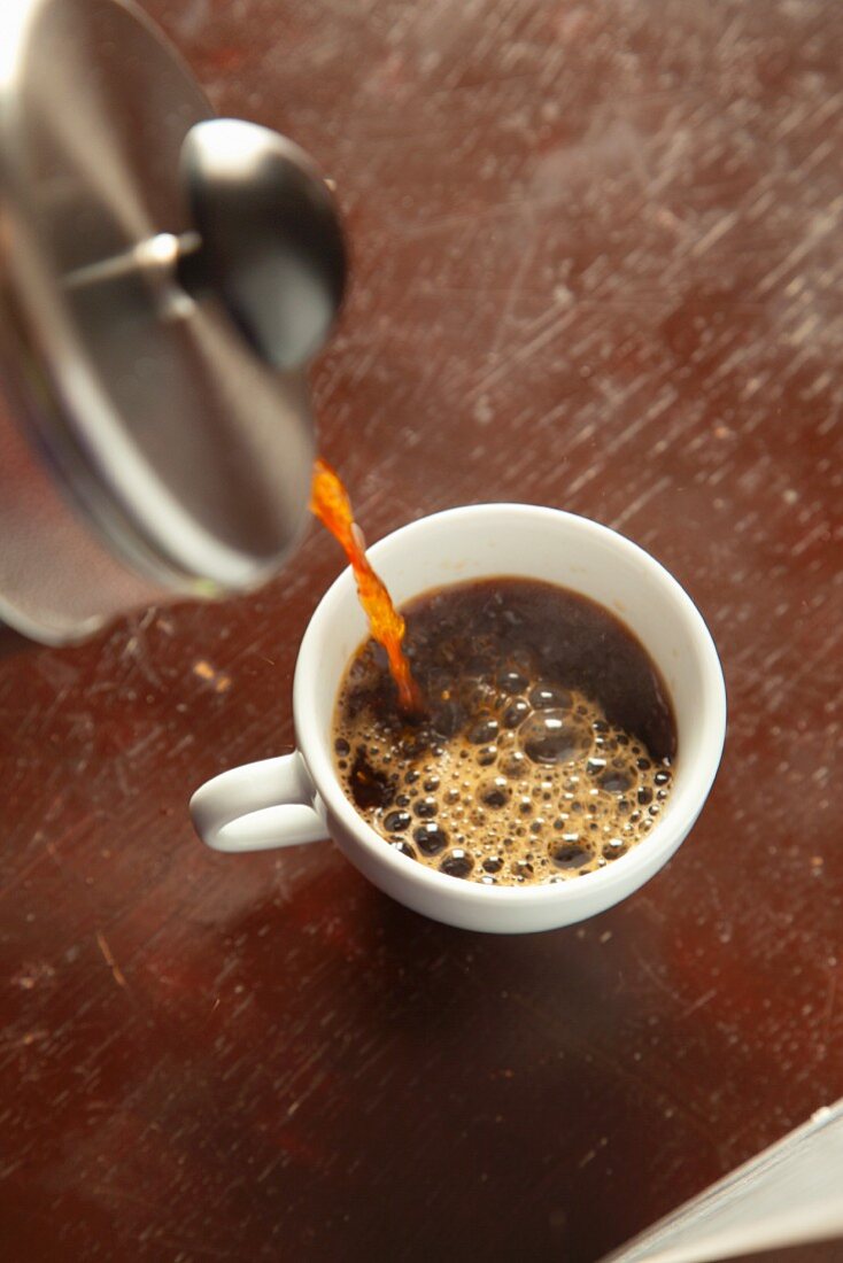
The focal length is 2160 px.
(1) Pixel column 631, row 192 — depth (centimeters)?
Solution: Approximately 55.6 cm
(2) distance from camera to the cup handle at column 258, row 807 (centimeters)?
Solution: Approximately 45.0 cm
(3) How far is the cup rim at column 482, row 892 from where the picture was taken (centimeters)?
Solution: Approximately 42.2 cm
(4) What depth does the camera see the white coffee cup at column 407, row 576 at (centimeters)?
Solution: Approximately 47.0 cm
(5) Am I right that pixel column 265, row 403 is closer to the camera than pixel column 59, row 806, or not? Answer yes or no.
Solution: Yes
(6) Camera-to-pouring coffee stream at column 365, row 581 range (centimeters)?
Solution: Approximately 45.5 cm
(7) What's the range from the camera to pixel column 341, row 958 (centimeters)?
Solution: Approximately 48.0 cm
